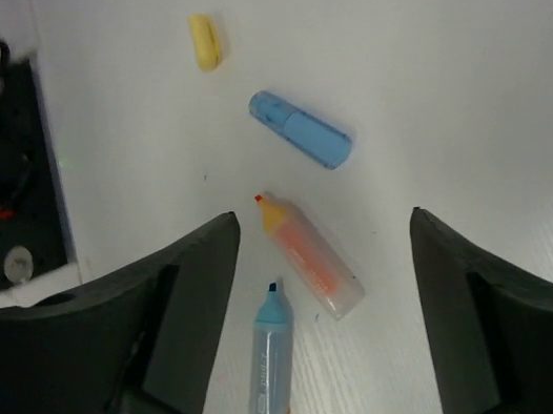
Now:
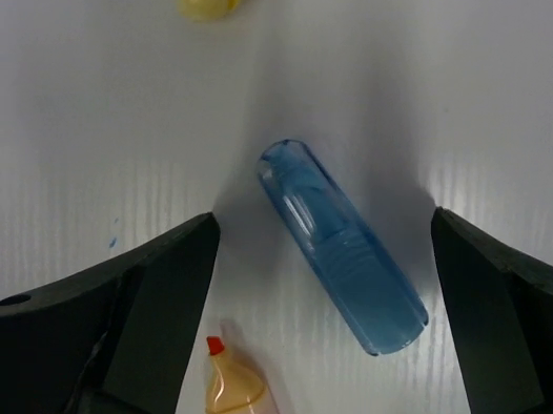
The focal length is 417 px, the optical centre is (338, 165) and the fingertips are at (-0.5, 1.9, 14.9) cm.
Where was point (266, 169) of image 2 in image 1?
[252, 108]
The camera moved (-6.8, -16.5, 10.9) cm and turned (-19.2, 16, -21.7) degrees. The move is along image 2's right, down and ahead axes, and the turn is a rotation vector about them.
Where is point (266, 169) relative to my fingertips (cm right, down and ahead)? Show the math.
Same point in image 1: (252, 108)
Lens distortion: small
With the camera's turn undone = (252, 108) rotated by (19.2, -16, 21.7) degrees = (166, -121)
Parallax in y = -121 - 169 = -290 px
Pixels from centre = -121 - 165 = -286 px
Depth = (focal length · move down - pixels from centre · move ahead) / parallax = (417 · (-16.5) - (-286) · 10.9) / (-290) = (-6880.5 - (-3117.4)) / (-290) = -3763.1 / (-290) = 13.0 cm
Right of the camera = (x - centre x) · depth / focal length = (266 - 338) · 13.0 / 417 = -2.2 cm
Down from the camera = (y - centre y) · depth / focal length = (169 - 165) · 13.0 / 417 = 0.1 cm
From the fingertips = (right, down, depth) - fingertips = (-2.2, 0.1, 13.0) - (-0.5, 1.9, 14.9) = (-1.7, -1.8, -1.9) cm
Between the fingers? no
